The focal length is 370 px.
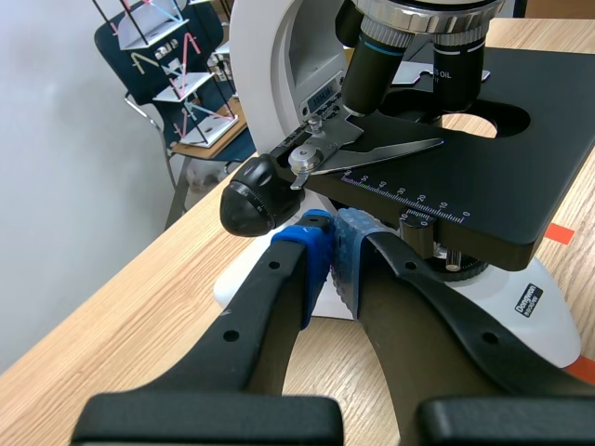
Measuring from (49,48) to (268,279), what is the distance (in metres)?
1.309

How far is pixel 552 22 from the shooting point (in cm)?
56.6

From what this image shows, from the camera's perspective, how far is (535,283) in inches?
9.76

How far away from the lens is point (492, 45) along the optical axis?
571mm

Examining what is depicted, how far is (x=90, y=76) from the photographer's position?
3.787 feet

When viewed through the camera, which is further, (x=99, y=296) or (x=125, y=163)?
(x=125, y=163)

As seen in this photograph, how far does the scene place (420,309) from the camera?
80 mm

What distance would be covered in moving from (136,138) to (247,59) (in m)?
1.277

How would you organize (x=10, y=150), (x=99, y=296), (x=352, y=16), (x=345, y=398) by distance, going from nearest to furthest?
(x=352, y=16)
(x=345, y=398)
(x=99, y=296)
(x=10, y=150)

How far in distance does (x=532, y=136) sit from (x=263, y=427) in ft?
0.572

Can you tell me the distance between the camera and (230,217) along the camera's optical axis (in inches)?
10.21

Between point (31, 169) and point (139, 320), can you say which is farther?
point (31, 169)

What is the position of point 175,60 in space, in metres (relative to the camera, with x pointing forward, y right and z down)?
(1.085, -0.374, -0.506)

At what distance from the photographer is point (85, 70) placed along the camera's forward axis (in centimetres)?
113.7

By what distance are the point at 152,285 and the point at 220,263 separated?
85mm

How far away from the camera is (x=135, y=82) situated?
104.3 centimetres

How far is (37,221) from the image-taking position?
108.0cm

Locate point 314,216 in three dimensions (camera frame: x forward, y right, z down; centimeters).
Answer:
(12.7, 0.5, -0.4)

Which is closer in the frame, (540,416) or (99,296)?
(540,416)

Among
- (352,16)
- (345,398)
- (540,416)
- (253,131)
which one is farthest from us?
(345,398)

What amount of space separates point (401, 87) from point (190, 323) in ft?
0.969

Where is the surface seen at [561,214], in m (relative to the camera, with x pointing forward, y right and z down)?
(0.341, 0.247, -0.015)

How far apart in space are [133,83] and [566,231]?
1.100 meters
